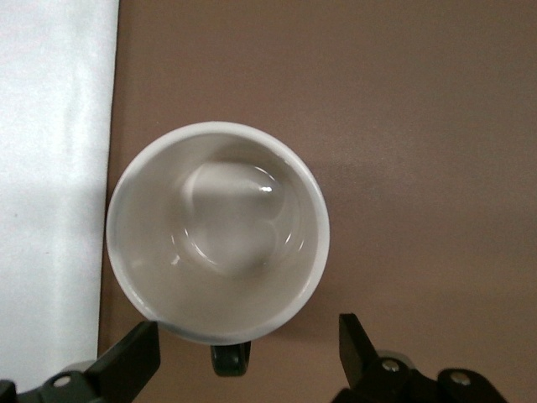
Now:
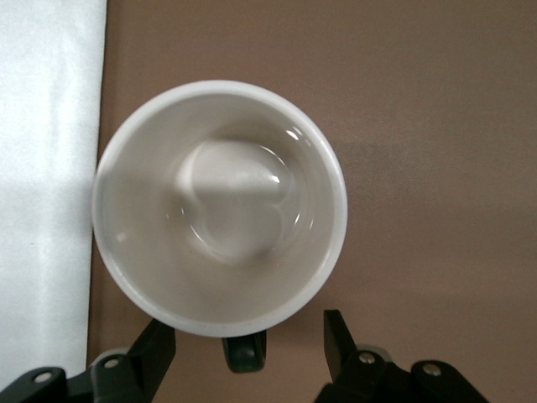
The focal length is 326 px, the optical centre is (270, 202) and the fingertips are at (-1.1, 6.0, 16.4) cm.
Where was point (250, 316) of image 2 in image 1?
[243, 325]
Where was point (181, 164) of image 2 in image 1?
[184, 181]
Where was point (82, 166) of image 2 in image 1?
[94, 182]
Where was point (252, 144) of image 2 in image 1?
[248, 165]
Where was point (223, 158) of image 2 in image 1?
[222, 177]
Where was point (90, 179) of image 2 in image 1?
[102, 194]
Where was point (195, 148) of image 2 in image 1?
[197, 168]
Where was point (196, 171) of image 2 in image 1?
[198, 189]
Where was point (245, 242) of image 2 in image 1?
[240, 255]
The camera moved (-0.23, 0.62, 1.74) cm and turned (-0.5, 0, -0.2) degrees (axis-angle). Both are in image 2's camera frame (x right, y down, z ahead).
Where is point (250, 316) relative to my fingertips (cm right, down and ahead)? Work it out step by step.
Same point in image 1: (243, 325)
Lens distortion: small
Without the rotation = (243, 325) rotated by (0.5, 0, 0.2) degrees = (243, 322)
Parallax in x = 243 − 250 = -7 px, too small to triangulate
Estimated depth ≈ 12.7 cm
Right of the camera = (x − centre x) × depth ÷ focal length = (250 − 270) × 12.7 ÷ 326 = -0.8 cm
Down from the camera = (y − centre y) × depth ÷ focal length = (316 − 202) × 12.7 ÷ 326 = 4.4 cm
From the fingertips = (right, down, depth) − fingertips = (-0.8, 4.4, 12.7) − (-1.1, 6.0, 16.4) = (0.3, -1.6, -3.7) cm
Between the fingers? no
